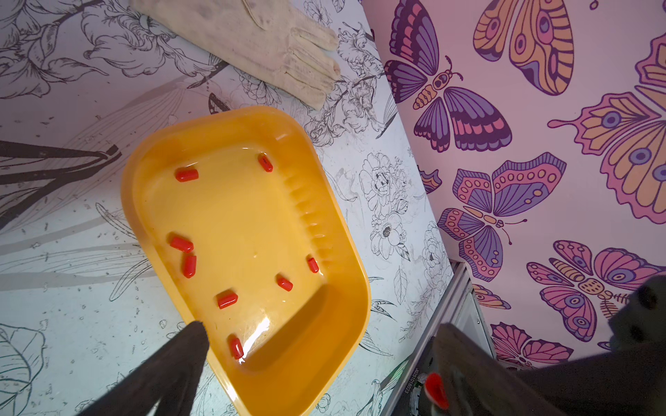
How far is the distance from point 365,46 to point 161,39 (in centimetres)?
34.6

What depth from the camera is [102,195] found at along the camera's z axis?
0.616 ft

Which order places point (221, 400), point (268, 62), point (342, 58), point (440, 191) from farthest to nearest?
point (440, 191)
point (342, 58)
point (268, 62)
point (221, 400)

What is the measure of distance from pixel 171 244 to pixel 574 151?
58.1 centimetres

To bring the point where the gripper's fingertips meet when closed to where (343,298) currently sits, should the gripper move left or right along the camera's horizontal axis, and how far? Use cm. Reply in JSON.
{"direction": "right", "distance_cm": 2.6}

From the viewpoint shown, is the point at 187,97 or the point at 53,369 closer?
the point at 53,369

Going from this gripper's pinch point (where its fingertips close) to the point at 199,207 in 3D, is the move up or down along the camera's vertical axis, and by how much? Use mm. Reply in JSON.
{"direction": "up", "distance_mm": 47}

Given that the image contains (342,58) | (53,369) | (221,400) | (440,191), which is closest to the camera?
(53,369)

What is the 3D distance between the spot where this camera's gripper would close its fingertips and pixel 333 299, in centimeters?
21.2

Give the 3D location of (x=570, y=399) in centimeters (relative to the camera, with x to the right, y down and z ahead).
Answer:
(8.2, 6.0, 7.7)

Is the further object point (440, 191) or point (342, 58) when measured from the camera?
point (440, 191)

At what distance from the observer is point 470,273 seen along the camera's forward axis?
1.920 ft

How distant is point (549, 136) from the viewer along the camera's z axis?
39.0 centimetres

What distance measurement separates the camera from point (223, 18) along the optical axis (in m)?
0.27

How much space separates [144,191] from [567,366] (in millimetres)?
273

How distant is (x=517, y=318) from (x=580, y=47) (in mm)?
519

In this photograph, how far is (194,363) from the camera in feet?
0.28

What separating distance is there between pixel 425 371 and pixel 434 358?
3.5cm

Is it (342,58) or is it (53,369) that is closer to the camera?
(53,369)

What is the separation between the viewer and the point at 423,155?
21.71 inches

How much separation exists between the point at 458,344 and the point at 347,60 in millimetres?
427

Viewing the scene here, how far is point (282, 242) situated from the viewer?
0.28 metres

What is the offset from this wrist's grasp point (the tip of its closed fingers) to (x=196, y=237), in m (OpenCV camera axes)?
(-0.120, -0.020, 0.128)

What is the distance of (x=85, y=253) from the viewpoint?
0.18 m

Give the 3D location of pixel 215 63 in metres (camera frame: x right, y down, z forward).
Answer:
(-0.118, -0.146, 0.260)

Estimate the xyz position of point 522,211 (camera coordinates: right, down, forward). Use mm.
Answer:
(397, 14, 459)

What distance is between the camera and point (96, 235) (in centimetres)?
18.3
